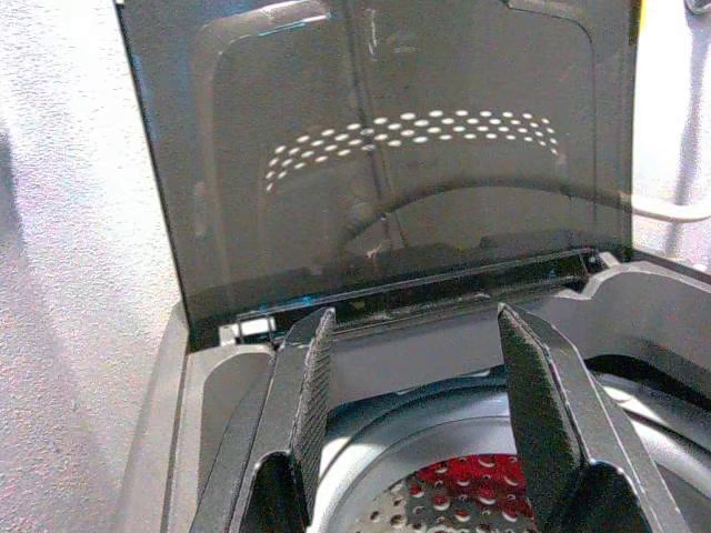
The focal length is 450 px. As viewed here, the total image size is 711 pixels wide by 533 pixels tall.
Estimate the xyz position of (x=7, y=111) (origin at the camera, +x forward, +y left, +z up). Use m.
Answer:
(0.425, 0.332, 0.141)

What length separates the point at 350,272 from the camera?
397 mm

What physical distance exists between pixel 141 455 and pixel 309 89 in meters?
0.269

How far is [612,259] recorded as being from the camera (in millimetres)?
440

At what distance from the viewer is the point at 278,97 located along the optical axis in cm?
34.0

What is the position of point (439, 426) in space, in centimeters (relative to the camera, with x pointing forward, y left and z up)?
(50.8, -9.2, -18.8)

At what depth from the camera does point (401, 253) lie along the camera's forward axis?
0.407 meters

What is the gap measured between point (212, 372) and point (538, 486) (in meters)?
0.274

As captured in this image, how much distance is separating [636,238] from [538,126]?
164mm

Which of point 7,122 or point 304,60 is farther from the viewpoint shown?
point 7,122

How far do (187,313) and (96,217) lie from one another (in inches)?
8.33

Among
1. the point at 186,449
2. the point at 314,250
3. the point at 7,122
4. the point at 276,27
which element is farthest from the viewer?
the point at 7,122

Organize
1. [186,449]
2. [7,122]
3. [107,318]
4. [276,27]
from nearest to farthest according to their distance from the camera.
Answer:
[186,449], [276,27], [7,122], [107,318]

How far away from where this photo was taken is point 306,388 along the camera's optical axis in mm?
79

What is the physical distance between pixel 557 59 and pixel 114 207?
18.22 inches

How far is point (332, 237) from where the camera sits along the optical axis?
15.17 inches

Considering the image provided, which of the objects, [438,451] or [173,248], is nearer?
[173,248]

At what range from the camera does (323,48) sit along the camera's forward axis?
0.338m

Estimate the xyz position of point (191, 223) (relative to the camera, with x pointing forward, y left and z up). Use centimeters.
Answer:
(34.5, 12.8, 2.9)

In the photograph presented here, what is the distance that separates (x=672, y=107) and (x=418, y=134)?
454 millimetres

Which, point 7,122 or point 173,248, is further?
point 7,122

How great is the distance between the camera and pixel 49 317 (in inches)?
17.81

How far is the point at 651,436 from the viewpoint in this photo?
1.407 feet
